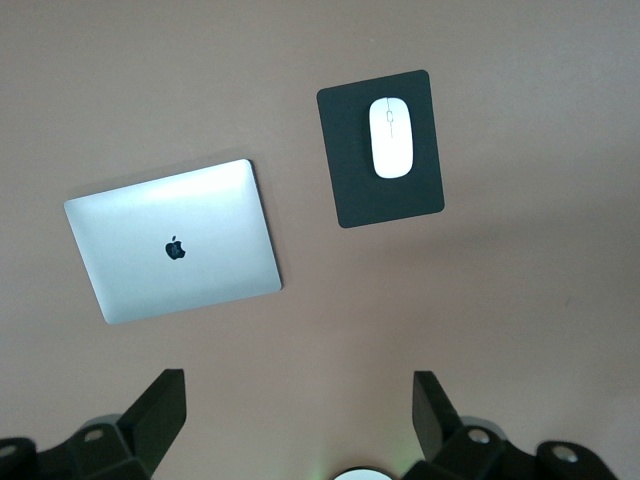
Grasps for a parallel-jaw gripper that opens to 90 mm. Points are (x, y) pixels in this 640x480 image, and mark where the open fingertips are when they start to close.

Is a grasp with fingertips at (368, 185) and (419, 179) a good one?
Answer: No

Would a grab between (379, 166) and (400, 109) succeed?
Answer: No

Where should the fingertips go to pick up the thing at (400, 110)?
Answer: [[363, 142], [416, 135]]

